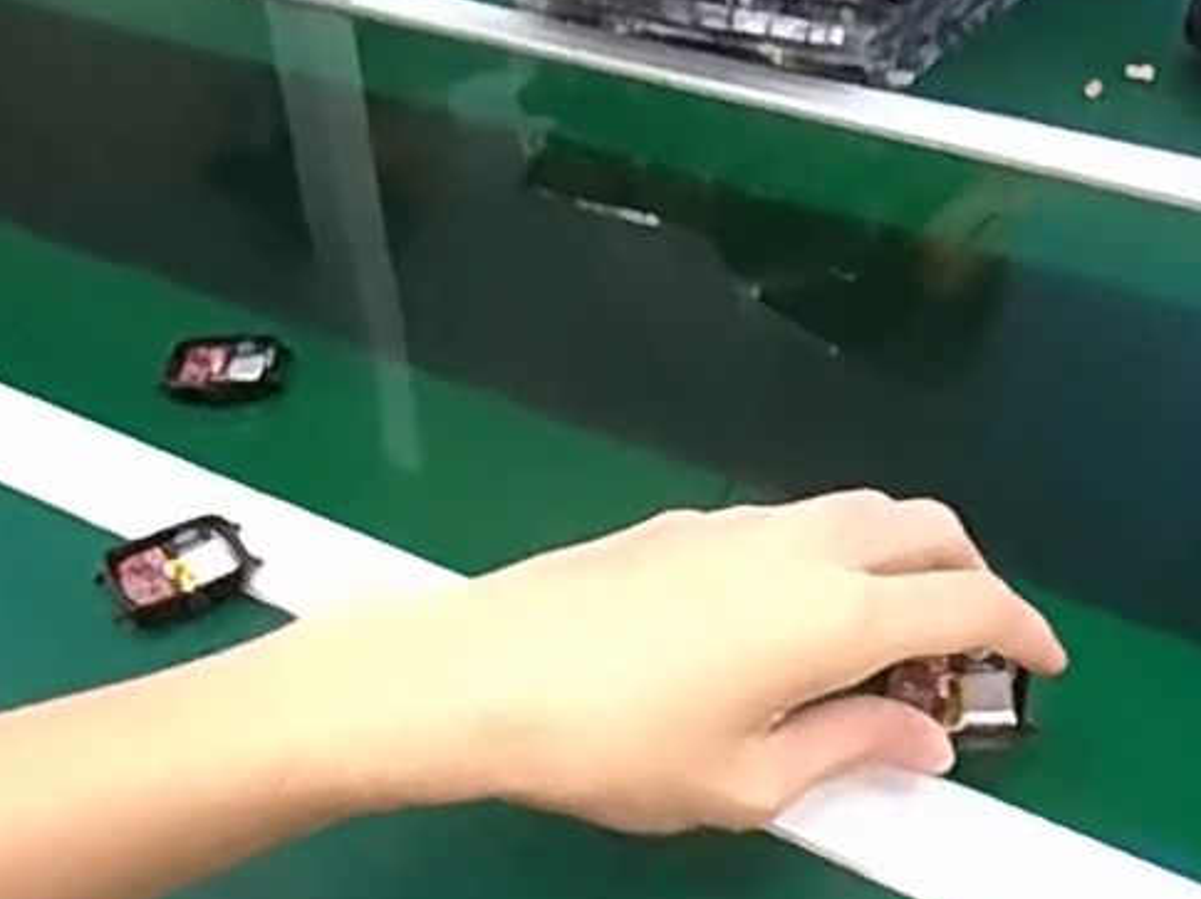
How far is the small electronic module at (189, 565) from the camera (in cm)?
48.0
